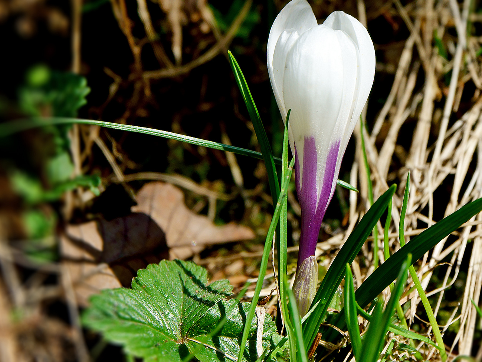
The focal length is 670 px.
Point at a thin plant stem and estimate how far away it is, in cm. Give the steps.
Location: (370, 195)
Endpoints: (362, 119), (376, 266)
Size in the image = √((376 − 362)² + (266 − 119)²) = 148 px
Actual size ≈ 5.1 cm
Depth = focal length × actual size / size in the image = 670 × 5.1 / 148 = 23.1 cm
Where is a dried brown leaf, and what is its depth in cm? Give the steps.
Location: (140, 240)
Endpoints: (66, 263), (250, 229)
Size in the image = √((250 − 66)² + (263 − 229)²) = 187 px
Actual size ≈ 6.5 cm
Depth = focal length × actual size / size in the image = 670 × 6.5 / 187 = 23.3 cm
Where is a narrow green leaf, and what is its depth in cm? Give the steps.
Location: (284, 230)
Endpoints: (282, 321), (289, 110)
Size in the image = √((289 − 282)² + (321 − 110)²) = 211 px
Actual size ≈ 5.8 cm
Depth = focal length × actual size / size in the image = 670 × 5.8 / 211 = 18.4 cm
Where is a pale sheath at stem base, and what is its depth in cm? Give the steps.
Location: (305, 284)
Endpoints: (300, 316), (310, 256)
Size in the image = √((310 − 300)² + (316 − 256)²) = 61 px
Actual size ≈ 1.8 cm
Depth = focal length × actual size / size in the image = 670 × 1.8 / 61 = 19.8 cm
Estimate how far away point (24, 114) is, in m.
0.141
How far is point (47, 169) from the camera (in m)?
0.145
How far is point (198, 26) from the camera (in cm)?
26.9
